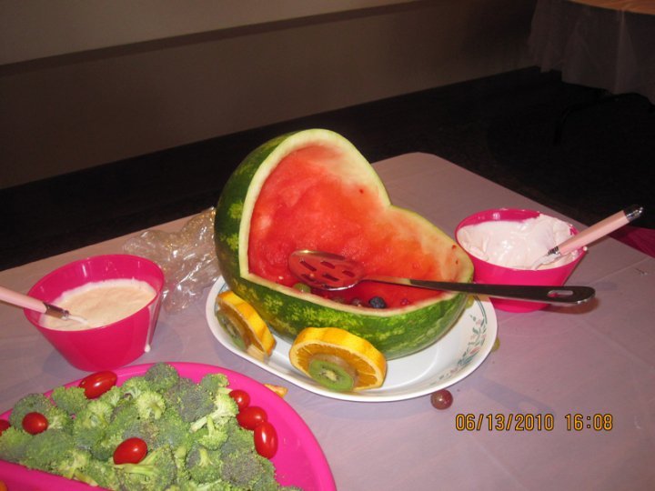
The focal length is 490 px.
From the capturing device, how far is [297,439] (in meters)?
0.58

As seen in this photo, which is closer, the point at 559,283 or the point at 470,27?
the point at 559,283

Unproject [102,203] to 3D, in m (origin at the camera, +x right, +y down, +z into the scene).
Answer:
(-1.17, -0.22, 2.54)

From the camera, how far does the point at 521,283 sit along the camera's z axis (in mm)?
806

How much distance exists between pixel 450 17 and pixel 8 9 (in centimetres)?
281

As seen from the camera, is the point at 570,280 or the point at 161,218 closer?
the point at 570,280

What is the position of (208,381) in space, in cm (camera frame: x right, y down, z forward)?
(-14, 17, 59)

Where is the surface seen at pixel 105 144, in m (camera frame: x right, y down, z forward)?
(-1.22, -0.56, 2.69)

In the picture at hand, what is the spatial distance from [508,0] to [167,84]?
2.73 meters

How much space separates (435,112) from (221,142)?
1.60m

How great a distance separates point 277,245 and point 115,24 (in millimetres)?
2329

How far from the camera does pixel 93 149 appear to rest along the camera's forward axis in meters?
2.66

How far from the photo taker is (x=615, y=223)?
744 millimetres

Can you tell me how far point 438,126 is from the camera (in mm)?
3387

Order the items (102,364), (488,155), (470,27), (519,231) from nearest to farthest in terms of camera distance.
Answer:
1. (102,364)
2. (519,231)
3. (488,155)
4. (470,27)

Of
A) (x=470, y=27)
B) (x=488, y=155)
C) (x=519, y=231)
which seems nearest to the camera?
(x=519, y=231)

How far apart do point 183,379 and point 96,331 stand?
17 centimetres

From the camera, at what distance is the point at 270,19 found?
3.10 m

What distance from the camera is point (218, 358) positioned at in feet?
2.56

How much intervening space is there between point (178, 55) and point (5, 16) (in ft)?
2.62

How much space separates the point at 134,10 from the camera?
2.62 meters

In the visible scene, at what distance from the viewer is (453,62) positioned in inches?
153

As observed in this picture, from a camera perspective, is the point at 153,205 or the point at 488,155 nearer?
the point at 153,205
